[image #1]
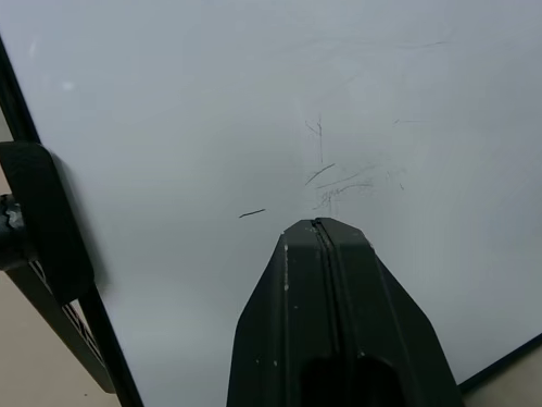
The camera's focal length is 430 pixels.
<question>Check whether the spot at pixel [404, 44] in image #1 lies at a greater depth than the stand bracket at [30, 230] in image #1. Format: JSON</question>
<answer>{"value": true}</answer>
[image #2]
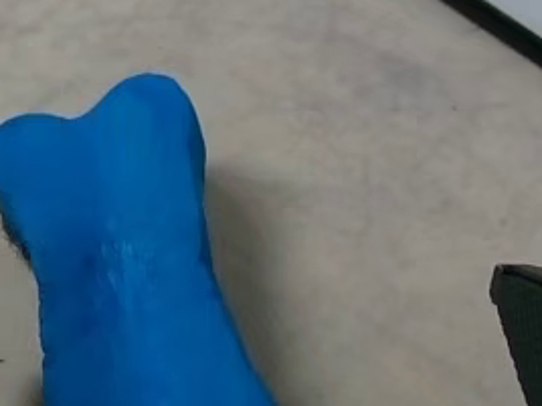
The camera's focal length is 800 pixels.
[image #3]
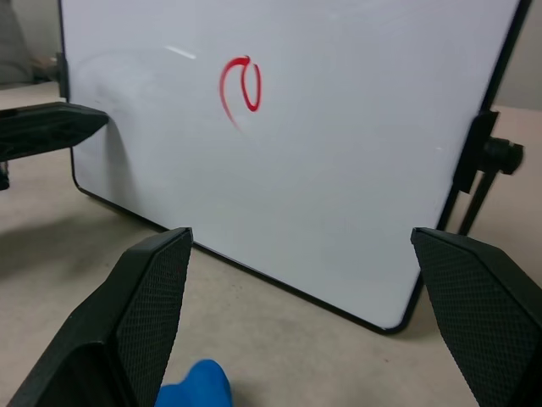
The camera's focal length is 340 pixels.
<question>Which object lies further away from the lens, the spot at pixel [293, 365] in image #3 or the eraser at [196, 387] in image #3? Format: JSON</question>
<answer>{"value": "spot at pixel [293, 365] in image #3"}</answer>
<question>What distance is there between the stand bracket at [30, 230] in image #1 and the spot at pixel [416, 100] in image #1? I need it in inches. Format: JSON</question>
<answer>{"value_in": 4.0}</answer>
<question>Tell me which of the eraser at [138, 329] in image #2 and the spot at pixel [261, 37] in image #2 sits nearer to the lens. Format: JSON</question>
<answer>{"value": "eraser at [138, 329] in image #2"}</answer>
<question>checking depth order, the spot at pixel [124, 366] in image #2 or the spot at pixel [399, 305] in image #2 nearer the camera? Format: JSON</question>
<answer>{"value": "spot at pixel [124, 366] in image #2"}</answer>
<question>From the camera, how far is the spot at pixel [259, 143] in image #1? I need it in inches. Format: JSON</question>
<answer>{"value_in": 4.2}</answer>
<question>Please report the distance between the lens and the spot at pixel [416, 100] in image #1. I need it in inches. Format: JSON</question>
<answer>{"value_in": 4.8}</answer>
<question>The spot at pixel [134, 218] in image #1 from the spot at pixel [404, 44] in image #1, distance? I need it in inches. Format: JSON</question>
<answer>{"value_in": 3.3}</answer>
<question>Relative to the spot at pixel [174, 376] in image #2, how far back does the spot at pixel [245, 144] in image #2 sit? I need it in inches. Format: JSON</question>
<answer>{"value_in": 2.1}</answer>
